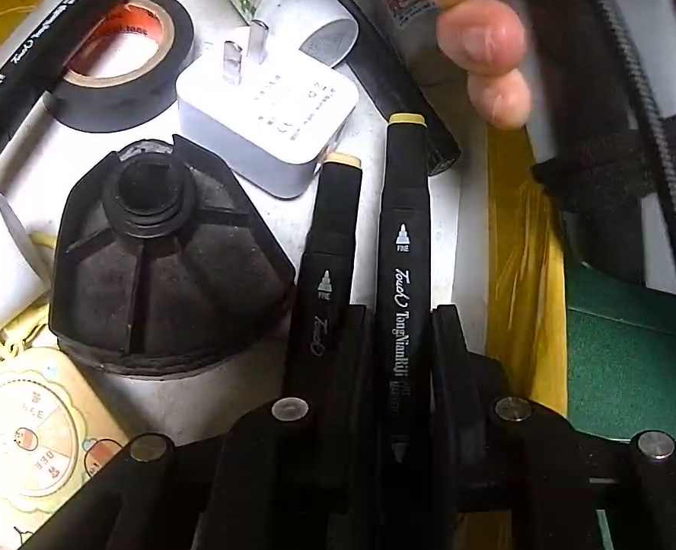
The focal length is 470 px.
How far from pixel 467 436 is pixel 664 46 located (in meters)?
0.078

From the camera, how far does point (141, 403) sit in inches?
4.62

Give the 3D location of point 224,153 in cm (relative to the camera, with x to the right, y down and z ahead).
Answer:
(-3.6, -3.7, 14.2)

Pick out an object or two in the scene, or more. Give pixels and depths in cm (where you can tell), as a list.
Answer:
- black marker (400, 305): 11.6 cm
- black tape roll (122, 55): 15.1 cm
- round card (33, 439): 9.2 cm
- long marker (41, 62): 11.5 cm
- white plug adapter (270, 111): 13.4 cm
- yellow-rimmed white tray (505, 244)

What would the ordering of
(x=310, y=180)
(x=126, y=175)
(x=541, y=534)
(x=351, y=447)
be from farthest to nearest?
(x=310, y=180) > (x=126, y=175) > (x=351, y=447) > (x=541, y=534)

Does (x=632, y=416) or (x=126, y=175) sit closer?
(x=126, y=175)

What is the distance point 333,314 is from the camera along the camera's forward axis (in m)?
0.122

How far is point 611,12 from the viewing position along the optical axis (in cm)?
5.8

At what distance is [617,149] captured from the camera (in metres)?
0.072

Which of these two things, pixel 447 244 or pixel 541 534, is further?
pixel 447 244

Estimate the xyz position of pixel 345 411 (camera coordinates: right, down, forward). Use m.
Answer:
(0.001, 0.025, 0.085)

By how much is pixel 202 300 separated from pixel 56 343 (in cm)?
4.2

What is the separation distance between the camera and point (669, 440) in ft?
0.210

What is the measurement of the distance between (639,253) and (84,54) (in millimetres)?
184

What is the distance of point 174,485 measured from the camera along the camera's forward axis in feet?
0.237

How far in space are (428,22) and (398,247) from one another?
0.332 feet

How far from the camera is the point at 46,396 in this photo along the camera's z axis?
0.098 m

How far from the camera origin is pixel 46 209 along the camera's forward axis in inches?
5.07
